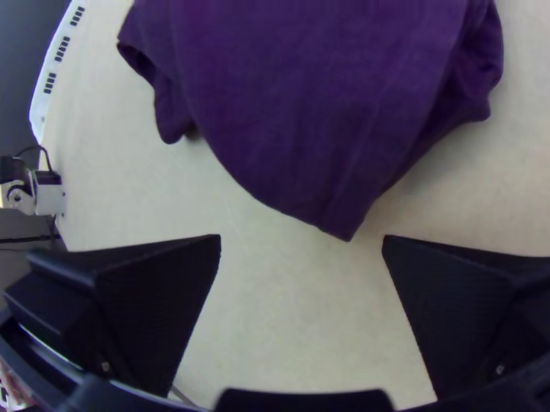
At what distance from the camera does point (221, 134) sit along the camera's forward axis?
103 mm

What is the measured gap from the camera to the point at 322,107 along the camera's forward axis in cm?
8.6

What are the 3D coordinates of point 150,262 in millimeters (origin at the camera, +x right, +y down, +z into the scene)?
(-34, 16, 65)

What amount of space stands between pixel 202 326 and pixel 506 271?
0.22m

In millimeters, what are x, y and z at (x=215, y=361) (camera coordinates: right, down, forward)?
(-57, 141, 203)

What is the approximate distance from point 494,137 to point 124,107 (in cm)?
32.2

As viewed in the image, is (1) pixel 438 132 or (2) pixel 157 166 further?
(2) pixel 157 166

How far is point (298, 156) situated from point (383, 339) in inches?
4.83

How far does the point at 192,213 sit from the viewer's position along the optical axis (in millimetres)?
193

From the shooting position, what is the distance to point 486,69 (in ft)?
0.28

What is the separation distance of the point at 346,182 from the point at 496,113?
3.91 inches

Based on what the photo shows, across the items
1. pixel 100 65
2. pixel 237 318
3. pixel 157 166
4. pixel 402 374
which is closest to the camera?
pixel 402 374

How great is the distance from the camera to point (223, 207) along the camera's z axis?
179mm

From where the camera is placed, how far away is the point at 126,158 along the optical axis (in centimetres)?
23.5

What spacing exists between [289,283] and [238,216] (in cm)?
5.5

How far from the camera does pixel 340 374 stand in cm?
15.0

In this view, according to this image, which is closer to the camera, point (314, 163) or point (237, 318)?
point (314, 163)

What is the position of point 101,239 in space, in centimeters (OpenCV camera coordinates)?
(-21.8, 4.8, 27.6)

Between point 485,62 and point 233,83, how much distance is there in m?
0.12

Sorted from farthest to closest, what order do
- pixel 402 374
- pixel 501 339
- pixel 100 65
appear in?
pixel 100 65 > pixel 402 374 > pixel 501 339

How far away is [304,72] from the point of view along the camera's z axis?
0.288 ft

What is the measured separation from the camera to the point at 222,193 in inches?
7.02

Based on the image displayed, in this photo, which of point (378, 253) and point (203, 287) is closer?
point (203, 287)
